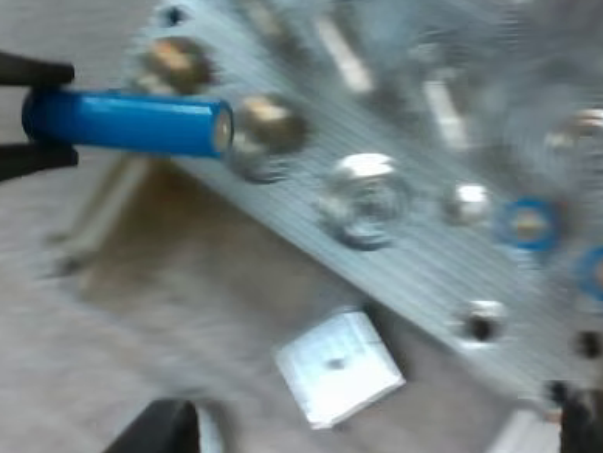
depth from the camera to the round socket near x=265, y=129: 40.2 cm
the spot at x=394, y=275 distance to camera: 37.4 cm
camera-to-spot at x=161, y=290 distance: 46.2 cm
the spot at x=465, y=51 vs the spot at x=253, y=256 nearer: the spot at x=465, y=51
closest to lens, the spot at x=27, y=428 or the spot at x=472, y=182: the spot at x=472, y=182
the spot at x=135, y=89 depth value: 42.2 cm
